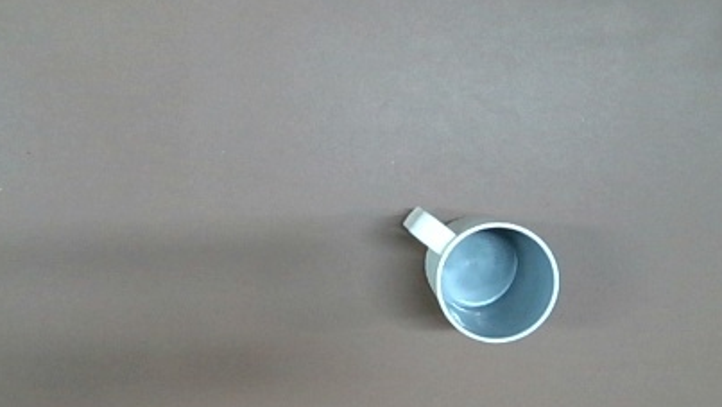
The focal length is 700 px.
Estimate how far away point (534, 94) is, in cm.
52.9
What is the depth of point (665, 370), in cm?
56.6
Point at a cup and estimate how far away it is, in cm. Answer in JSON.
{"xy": [491, 271], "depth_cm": 54.7}
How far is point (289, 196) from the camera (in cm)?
55.1
